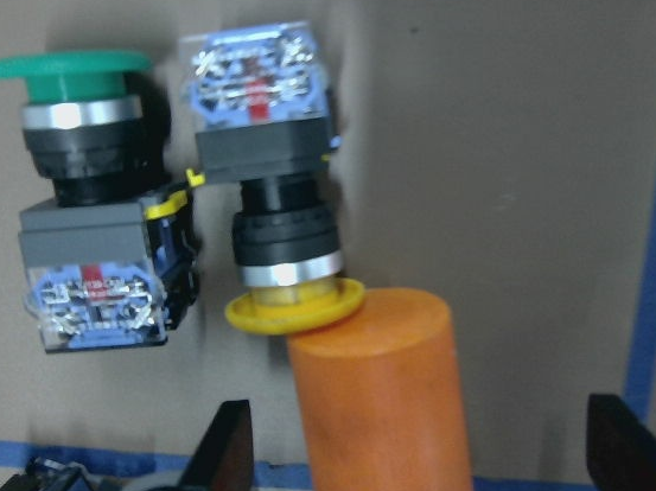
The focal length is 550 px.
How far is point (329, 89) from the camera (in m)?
0.164
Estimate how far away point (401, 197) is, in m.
0.170
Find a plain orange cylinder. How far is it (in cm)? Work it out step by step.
Pixel: (377, 384)
Edges: (300, 406), (459, 387)
Apparent size = √((459 - 300)² + (406 - 387)²) = 160 px
Real size ≈ 4.4 cm
Distance = focal length · real size / apparent size = 550 · 4.4 / 160 = 15.1 cm
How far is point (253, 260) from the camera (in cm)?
14.0
